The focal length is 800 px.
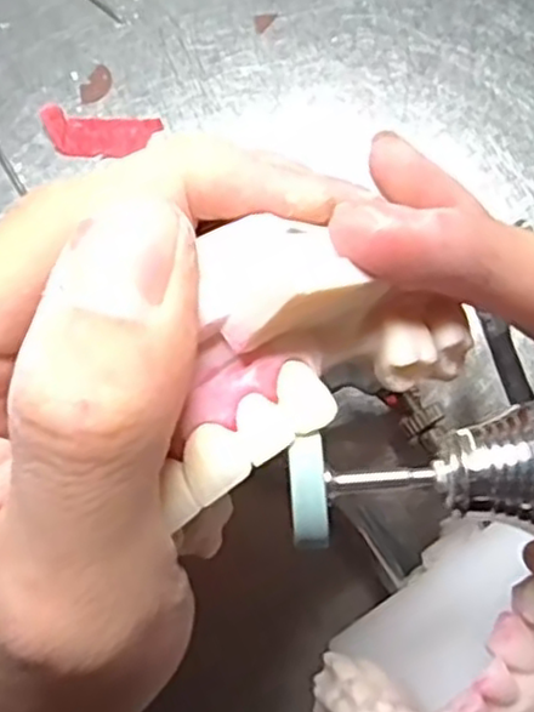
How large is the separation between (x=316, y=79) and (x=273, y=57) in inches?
0.68

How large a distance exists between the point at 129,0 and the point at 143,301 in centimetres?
20.9

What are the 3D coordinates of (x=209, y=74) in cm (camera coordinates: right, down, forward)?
(-2.0, -9.5, 26.2)

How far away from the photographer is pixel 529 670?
129 millimetres

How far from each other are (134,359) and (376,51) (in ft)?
0.648

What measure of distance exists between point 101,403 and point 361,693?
0.278 ft

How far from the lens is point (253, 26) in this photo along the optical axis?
0.871 ft

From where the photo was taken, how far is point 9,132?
262 mm

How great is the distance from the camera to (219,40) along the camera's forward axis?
265 millimetres

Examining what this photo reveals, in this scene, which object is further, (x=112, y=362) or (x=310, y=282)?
(x=310, y=282)

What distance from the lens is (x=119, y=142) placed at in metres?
0.257

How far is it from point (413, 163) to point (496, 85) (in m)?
0.133

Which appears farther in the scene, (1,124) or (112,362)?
(1,124)

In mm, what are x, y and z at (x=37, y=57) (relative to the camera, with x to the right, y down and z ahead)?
(-80, -103, 269)

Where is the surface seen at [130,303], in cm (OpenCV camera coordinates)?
(-1.7, -0.7, 10.3)

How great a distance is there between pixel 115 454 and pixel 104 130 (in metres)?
0.186

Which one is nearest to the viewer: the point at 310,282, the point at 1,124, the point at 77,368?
the point at 77,368

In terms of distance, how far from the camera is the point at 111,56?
0.875ft

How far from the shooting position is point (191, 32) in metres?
0.268

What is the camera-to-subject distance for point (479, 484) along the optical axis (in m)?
0.111

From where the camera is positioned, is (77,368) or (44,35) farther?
(44,35)

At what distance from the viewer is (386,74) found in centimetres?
25.6

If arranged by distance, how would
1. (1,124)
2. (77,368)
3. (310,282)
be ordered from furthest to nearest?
(1,124) > (310,282) > (77,368)
